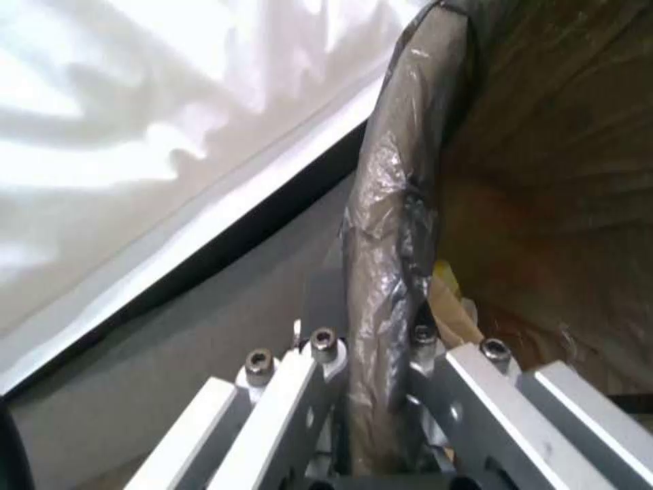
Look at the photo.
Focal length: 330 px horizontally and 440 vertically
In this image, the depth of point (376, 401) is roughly 10.0 cm.
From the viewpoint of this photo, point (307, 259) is 47.3 cm away.
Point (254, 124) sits 29.4 cm from the camera.
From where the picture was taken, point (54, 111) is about 23.0 cm away.
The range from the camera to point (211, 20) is 25.8 cm.
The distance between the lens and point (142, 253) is 29.4 cm.
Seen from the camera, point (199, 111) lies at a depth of 27.1 cm.
